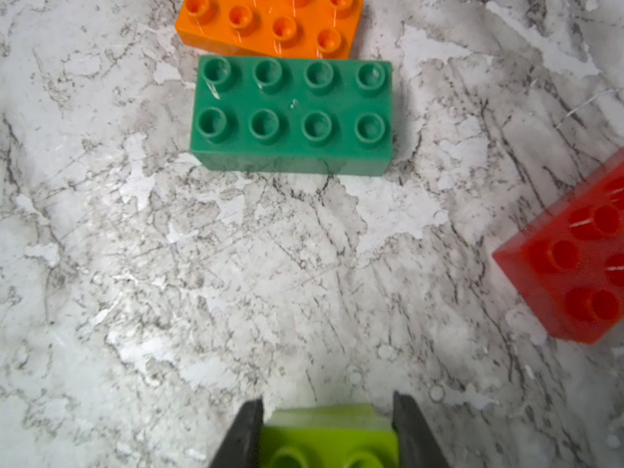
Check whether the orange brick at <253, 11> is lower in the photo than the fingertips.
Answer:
No
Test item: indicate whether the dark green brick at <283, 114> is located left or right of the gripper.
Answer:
Left
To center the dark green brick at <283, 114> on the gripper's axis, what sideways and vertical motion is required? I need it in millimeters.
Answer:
Left 13 millimeters and up 58 millimeters
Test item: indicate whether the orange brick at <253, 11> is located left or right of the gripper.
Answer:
Left
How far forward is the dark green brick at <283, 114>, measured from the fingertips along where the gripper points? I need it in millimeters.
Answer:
Approx. 58 millimeters
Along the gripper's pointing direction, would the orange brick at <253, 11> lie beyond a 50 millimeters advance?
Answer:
Yes
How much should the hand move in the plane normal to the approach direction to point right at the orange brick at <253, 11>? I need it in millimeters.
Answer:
Left 26 millimeters and up 85 millimeters
